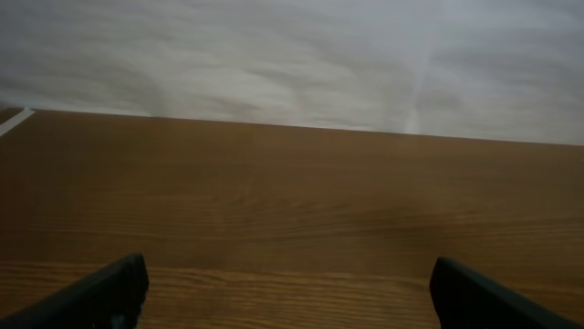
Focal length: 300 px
(1) The pale wall @ 292,55 from the spot at 406,112, distance?
Solution: approx. 26.7 centimeters
(2) The spot at 466,198 from the spot at 185,239, distance?
Solution: approx. 40.4 centimeters
(3) Give me the range from the camera to the pale wall @ 292,55.
Solution: approx. 56.7 centimeters
(4) what's the real distance the spot at 93,49 to the spot at 182,54
Solution: approx. 16.8 centimeters
(5) Am I right that the spot at 466,198 is closer to the camera than the spot at 185,239, or not?
Solution: no
(6) The spot at 157,37 is how far from the spot at 115,79?
Solution: approx. 12.8 centimeters
(7) How far back from the lens is the spot at 115,79?
Solution: approx. 58.9 centimeters
